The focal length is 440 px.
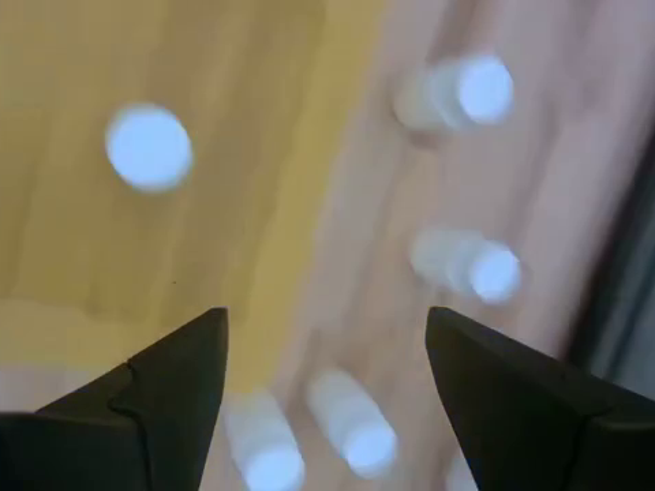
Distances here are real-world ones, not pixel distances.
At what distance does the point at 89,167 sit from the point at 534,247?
0.344 meters

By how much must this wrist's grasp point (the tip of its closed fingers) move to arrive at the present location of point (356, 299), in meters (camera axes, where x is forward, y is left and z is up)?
(0.226, -0.020, -0.021)

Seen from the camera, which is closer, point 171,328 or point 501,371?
point 501,371

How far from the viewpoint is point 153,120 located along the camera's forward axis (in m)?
0.194

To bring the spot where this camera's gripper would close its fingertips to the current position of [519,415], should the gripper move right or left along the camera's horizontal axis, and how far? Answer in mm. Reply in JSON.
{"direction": "right", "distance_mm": 30}

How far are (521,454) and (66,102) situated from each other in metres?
0.271

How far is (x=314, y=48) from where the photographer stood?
0.942 ft

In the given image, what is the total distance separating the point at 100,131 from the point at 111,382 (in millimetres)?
228

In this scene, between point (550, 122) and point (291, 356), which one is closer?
point (291, 356)

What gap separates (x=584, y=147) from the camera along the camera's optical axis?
386mm

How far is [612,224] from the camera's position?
1.359 ft

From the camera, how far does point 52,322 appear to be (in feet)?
0.850

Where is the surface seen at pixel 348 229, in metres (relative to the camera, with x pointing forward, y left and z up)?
(0.322, -0.014, 0.011)

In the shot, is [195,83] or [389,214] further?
[389,214]

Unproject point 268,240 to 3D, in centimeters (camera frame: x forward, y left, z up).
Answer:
(30.1, 4.1, 0.3)

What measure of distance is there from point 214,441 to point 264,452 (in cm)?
8.1

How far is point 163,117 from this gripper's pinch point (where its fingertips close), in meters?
0.138

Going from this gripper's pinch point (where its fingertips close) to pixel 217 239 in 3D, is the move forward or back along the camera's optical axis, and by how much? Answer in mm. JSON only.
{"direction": "forward", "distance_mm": 178}

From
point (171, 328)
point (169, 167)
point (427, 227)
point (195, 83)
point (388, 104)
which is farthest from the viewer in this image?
point (427, 227)

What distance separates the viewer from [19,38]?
0.741 feet

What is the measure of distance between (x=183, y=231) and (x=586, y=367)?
365 millimetres

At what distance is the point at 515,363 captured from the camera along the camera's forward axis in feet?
0.254

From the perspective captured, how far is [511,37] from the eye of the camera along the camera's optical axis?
1.115ft

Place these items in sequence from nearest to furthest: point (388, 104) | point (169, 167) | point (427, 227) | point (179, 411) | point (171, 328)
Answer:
point (179, 411)
point (169, 167)
point (171, 328)
point (388, 104)
point (427, 227)

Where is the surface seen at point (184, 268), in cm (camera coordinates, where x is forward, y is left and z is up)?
(28.3, 9.3, -1.5)

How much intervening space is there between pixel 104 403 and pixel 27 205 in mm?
237

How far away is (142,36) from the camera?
24.9 cm
